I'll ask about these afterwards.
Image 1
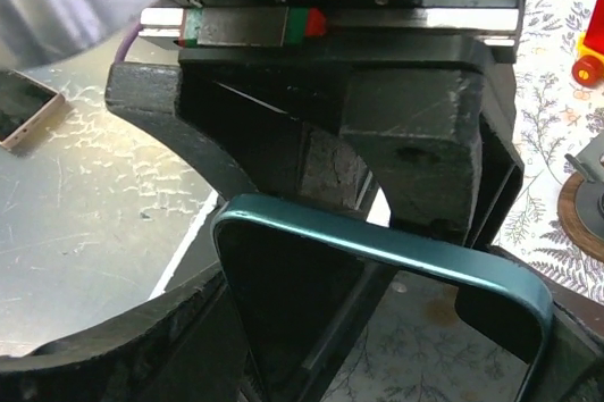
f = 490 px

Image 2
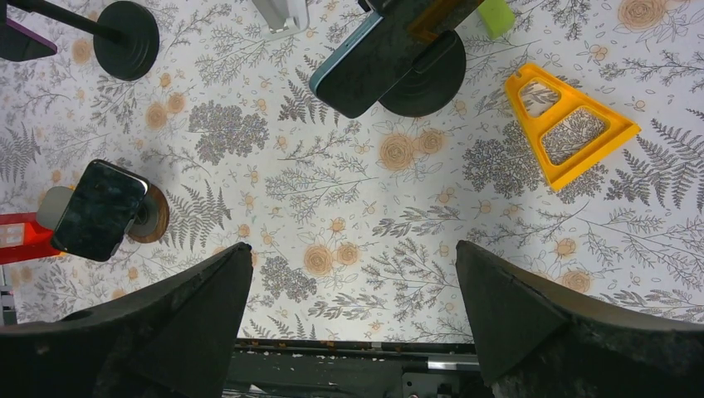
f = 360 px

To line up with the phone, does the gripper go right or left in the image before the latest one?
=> right
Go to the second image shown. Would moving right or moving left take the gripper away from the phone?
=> right
